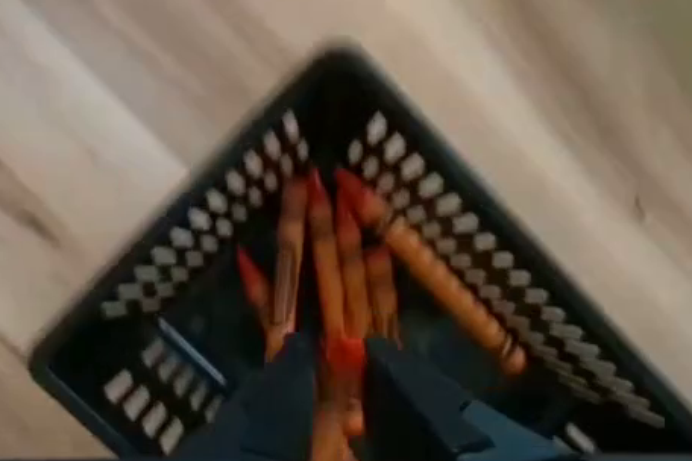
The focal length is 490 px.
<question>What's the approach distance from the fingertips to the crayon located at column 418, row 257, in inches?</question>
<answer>2.1 inches</answer>
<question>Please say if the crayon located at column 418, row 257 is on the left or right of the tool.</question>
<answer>right</answer>
